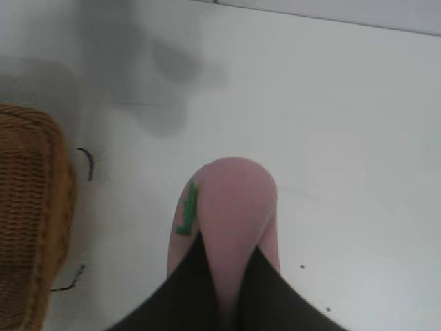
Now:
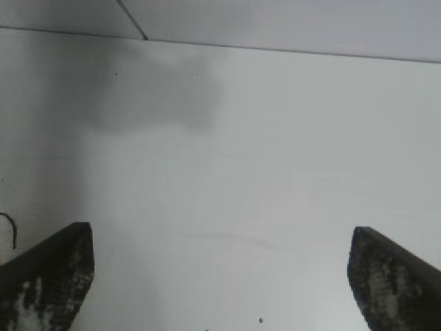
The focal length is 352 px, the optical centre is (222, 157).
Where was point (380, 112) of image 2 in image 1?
out of view
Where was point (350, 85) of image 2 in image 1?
[417, 68]
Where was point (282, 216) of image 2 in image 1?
[342, 177]
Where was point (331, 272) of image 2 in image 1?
[381, 231]
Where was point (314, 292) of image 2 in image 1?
[363, 247]
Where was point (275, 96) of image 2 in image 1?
[348, 71]
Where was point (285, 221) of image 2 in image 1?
[344, 182]
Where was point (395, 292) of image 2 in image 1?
on the gripper
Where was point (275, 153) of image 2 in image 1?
[341, 121]
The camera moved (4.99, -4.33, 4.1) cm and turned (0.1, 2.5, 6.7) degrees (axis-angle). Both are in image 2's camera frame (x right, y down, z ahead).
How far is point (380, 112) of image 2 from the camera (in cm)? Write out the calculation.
Same point in image 1: out of view, so can't triangulate
Depth by eye ≈ 30.9 cm
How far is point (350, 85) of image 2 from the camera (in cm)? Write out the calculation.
Same point in image 1: (417, 68)
Lens distortion: small
With the camera's turn undone = (417, 68) rotated by (-0.1, -2.5, -6.7) degrees = (386, 50)
Parallax in x = 386 − 350 = 36 px
Pixels from centre = 386 − 222 = 164 px
Depth = (focal length × move right − pixels from centre × move ahead) / parallax = (352 × 4.99 − 164 × 4.1) / 36 = (1756.48 − 672.4) / 36 = 1084.08 / 36 = 30.1 cm
